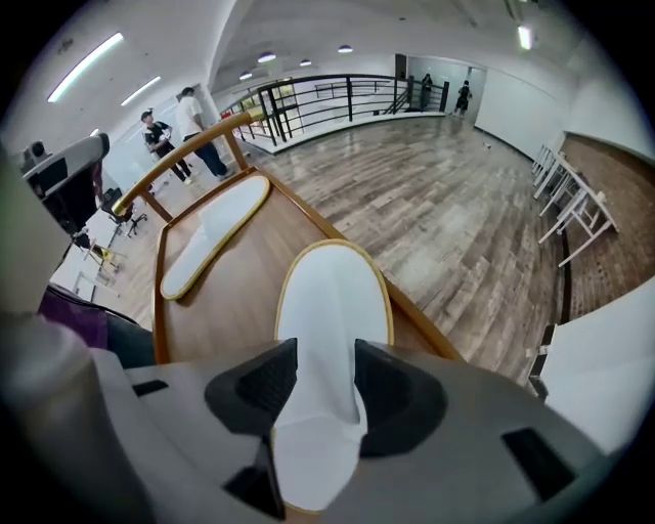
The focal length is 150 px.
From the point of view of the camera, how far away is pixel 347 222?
3.583 ft

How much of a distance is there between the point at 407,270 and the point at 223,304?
0.910 metres

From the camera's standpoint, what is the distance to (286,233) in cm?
20.9

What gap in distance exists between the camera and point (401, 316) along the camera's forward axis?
132 mm

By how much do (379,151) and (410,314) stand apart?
2214mm

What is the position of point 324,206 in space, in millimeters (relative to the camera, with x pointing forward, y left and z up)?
(1217, 10, 494)

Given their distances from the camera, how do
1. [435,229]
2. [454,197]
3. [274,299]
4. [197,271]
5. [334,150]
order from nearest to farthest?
1. [274,299]
2. [197,271]
3. [435,229]
4. [454,197]
5. [334,150]

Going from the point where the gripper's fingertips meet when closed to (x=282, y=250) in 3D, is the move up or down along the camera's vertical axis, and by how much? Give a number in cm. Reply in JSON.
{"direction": "up", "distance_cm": 7.4}

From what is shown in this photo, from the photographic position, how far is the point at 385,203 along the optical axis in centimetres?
114.9

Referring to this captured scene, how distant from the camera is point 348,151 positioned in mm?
1715

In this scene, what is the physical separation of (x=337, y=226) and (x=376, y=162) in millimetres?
1100

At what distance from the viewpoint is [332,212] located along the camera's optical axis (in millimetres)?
1170

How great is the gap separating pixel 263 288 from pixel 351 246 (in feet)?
0.375

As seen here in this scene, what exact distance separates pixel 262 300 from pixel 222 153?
15.517ft

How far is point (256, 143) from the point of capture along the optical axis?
7.557ft

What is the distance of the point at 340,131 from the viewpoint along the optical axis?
7.309 feet

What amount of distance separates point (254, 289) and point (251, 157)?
9.972ft

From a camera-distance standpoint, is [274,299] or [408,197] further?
[408,197]

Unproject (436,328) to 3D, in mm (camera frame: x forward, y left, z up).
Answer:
(114, -96, -54)

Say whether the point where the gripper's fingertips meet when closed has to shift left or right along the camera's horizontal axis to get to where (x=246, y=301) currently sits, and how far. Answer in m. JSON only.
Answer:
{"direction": "left", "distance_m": 0.087}

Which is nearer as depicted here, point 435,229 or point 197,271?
point 197,271

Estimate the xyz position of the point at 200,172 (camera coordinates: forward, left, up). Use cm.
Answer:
(256.4, 280.3, 209.9)

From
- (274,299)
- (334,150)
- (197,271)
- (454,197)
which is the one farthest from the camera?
(334,150)

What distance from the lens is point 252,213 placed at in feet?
0.784

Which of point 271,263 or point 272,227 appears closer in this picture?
point 271,263

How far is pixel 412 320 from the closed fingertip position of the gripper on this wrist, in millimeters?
86

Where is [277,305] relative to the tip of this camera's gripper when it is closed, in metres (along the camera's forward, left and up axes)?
(0.056, 0.046, 0.011)
